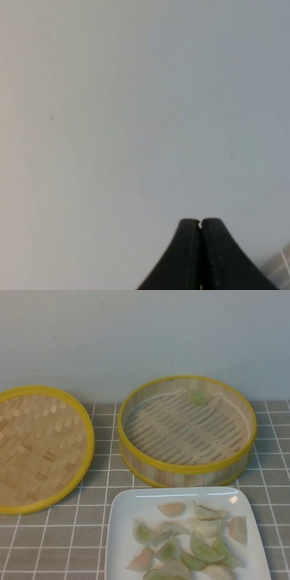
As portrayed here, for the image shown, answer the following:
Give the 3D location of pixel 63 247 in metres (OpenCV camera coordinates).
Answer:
(-0.130, 0.165, 0.607)

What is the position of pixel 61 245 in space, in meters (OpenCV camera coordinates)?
(-0.134, 0.162, 0.607)

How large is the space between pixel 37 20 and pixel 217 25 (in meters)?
0.21

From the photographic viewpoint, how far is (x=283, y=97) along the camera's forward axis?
490 millimetres

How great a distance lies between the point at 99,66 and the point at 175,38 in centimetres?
10.1

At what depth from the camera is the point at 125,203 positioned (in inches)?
22.66

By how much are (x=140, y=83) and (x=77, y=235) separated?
274 millimetres

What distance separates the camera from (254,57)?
46.4 centimetres

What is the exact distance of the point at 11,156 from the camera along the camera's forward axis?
0.53m

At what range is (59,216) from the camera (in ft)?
1.94

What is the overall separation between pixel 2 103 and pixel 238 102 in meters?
0.31

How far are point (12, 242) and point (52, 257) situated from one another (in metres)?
0.07

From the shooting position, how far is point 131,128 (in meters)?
0.52

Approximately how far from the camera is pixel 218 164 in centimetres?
54.1

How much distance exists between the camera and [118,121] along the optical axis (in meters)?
0.51

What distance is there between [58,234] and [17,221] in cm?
6.5

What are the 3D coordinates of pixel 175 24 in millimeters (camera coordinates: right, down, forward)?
(37, -146, 445)

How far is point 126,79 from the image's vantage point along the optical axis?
0.48 meters

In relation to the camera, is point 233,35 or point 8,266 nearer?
point 233,35
